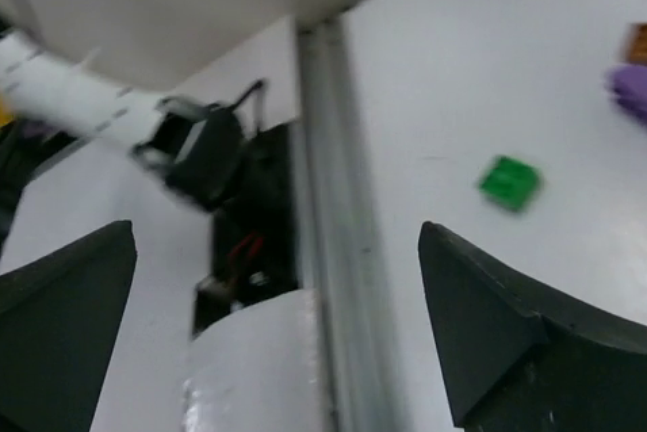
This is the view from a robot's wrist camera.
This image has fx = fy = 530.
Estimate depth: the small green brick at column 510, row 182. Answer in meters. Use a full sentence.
The small green brick at column 510, row 182 appears at a camera distance of 0.380 m.
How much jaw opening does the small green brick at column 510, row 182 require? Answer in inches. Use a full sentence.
The width of the small green brick at column 510, row 182 is 1.3 in.
